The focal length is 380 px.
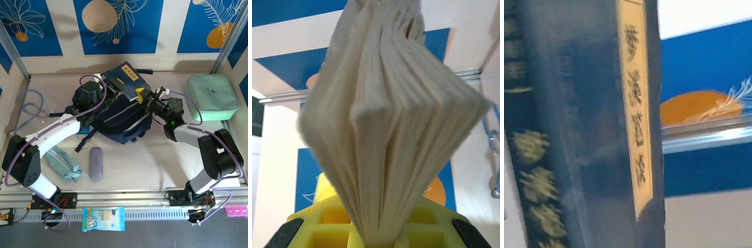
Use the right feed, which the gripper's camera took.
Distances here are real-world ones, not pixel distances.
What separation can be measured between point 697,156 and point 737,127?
96 mm

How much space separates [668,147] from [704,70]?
0.722 feet

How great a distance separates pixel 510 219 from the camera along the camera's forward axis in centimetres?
49.6

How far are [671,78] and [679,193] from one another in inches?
9.56

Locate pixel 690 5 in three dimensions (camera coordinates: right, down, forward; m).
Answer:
(0.079, -0.151, 0.501)

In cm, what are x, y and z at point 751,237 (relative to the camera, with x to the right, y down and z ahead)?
(22.4, 20.4, 66.9)

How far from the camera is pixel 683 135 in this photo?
30.64 inches

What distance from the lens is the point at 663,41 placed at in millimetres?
560

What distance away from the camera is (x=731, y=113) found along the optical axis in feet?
2.399

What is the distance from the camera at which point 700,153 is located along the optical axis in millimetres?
771

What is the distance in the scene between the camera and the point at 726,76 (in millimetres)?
632

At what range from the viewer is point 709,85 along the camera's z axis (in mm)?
654

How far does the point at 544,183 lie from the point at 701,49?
537 millimetres

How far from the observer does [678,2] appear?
1.628ft

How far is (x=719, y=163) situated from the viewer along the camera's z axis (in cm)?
75.0

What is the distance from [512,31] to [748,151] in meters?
0.732

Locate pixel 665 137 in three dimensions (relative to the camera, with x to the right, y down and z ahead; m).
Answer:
(0.076, 0.030, 0.785)
